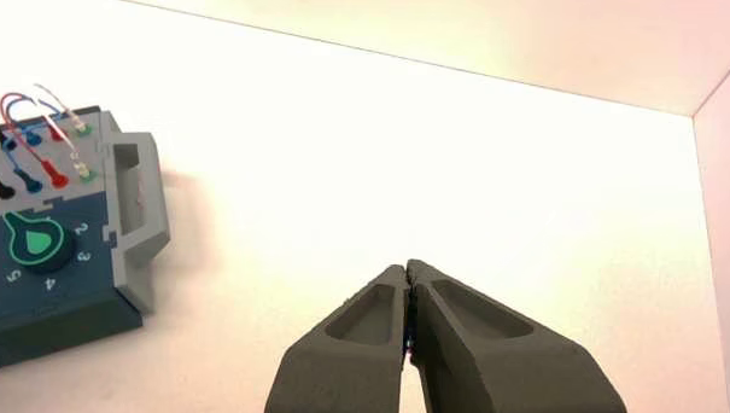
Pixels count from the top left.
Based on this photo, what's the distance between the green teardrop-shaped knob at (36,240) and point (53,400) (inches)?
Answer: Somewhere around 5.9 inches.
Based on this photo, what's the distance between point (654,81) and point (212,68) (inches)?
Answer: Somewhere around 22.5 inches.
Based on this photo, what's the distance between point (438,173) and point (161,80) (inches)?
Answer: Somewhere around 14.9 inches.
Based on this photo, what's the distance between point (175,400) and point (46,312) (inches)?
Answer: Somewhere around 5.3 inches.
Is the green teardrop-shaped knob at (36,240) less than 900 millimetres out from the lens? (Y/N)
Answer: Y.
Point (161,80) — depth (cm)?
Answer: Around 66.6 centimetres.
